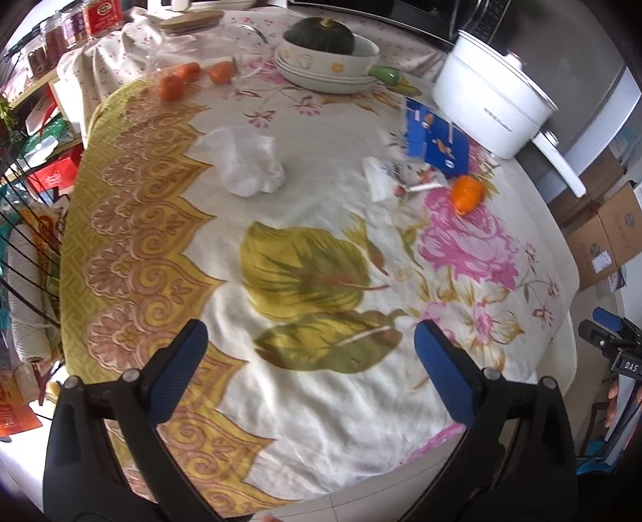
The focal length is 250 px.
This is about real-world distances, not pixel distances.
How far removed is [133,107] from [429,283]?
435 mm

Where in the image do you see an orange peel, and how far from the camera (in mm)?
(466, 192), 228 mm

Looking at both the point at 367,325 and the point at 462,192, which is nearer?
the point at 367,325

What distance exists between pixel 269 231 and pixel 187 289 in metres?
0.081

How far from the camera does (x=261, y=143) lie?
186mm

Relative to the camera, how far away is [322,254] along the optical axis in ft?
0.651

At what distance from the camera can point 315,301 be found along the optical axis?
181mm

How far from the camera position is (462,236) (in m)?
0.232

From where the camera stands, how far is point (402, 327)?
18.4 centimetres

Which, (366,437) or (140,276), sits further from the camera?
(140,276)

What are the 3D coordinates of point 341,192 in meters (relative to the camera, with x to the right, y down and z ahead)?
(0.030, -0.058, 0.231)

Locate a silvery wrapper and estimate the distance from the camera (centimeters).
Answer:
[395, 183], 22.4 centimeters

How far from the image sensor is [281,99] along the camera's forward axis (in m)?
0.286

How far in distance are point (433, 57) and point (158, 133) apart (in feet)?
1.900

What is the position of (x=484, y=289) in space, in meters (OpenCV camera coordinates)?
(0.182, 0.038, 0.209)

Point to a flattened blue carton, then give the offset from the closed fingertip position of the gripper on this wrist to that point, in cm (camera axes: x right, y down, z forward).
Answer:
(438, 145), offset (15.3, -16.3, 11.6)

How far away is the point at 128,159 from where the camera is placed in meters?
0.205

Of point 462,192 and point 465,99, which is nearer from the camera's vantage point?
point 462,192

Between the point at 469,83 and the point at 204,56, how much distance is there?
1.505ft

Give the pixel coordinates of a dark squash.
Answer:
(319, 37)

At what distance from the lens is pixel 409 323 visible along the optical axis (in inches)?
7.33

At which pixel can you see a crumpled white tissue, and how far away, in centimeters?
(250, 162), 18.7 centimeters
